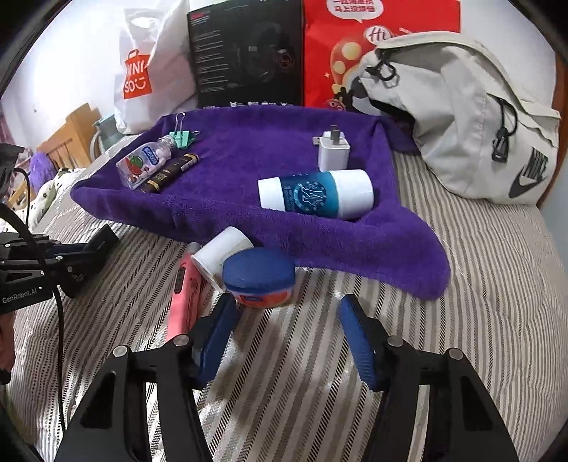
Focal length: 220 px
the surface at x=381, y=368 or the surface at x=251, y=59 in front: the surface at x=381, y=368
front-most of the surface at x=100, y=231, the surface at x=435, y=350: the surface at x=435, y=350
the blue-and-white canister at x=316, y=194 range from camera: 13.3 cm
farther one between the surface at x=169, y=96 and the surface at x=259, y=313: the surface at x=169, y=96
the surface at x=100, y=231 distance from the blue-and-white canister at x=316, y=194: 19.3 cm
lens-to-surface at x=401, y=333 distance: 10.8 cm
